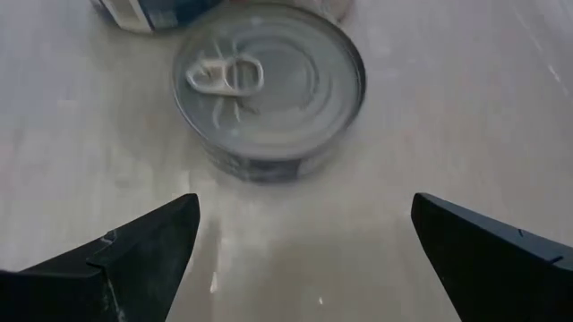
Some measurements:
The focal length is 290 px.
in gripper-cam coordinates, is the blue-sided tin at (141,16) an up move or a down move? Answer in a sentence. In the camera picture, the jaws need to travel toward the blue-sided tin at (141,16) by going up.
Aligning with the silver tin at (307,114). Lateral correction? Vertical correction in cm? Answer in a sentence. The end effector points straight at the silver tin at (307,114) after shifting 0.1 centimeters to the left and 3.0 centimeters up.
Along the gripper's forward direction, how far do the fingertips have left to the blue-sided tin at (141,16) in cm? Answer in a sentence. For the fingertips to be even with the blue-sided tin at (141,16), the arm must advance 8.0 centimeters.
Please say if the blue-sided tin at (141,16) is on the left or right of the tool. Answer in a sentence. In this image, the blue-sided tin at (141,16) sits on the gripper's left.
